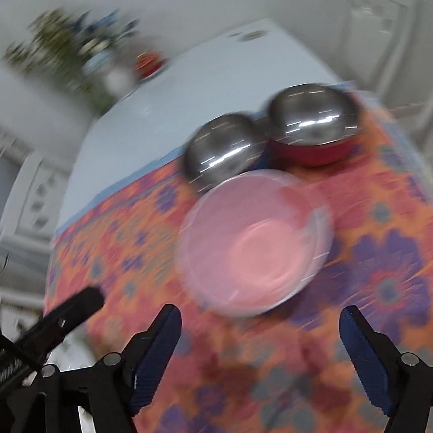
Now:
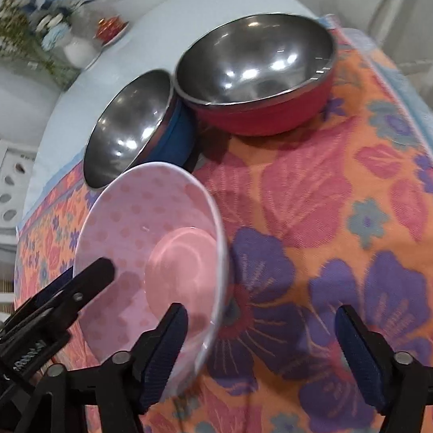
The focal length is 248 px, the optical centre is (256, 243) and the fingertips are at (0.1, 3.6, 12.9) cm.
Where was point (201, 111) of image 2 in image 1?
[277, 145]
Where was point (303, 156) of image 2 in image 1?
[340, 179]
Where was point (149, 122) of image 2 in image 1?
[231, 147]
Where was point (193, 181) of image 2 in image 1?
[287, 185]
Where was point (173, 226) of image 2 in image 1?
[255, 221]
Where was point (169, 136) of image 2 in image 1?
[262, 157]
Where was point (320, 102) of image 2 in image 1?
[352, 146]
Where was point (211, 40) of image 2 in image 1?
[279, 98]
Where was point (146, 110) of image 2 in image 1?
[230, 138]
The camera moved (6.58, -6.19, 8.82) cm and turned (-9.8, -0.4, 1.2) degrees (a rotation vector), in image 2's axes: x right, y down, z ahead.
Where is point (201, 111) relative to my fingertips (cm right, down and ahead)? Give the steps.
Match in image 1: (277, 145)
Lens distortion: too large to triangulate
Depth by eye ~ 13.9 cm
Right of the camera ~ -3.6 cm
Down from the camera ~ -8.5 cm
Offset = (right, down, depth) - fingertips = (-3.6, -8.5, 13.9) - (0.1, 3.6, 12.9) = (-3.7, -12.1, 1.0) cm
Would the fingertips close on that exact spot? no
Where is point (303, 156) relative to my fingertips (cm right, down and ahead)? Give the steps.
Match in image 1: (340, 179)
Lens distortion: too large to triangulate
Depth by eye ~ 16.9 cm
Right of the camera ~ 3.4 cm
Down from the camera ~ -6.3 cm
Offset = (right, down, depth) - fingertips = (3.4, -6.3, 16.9) - (0.1, 3.6, 12.9) = (3.3, -9.9, 4.0) cm
Would the fingertips close on that exact spot? no
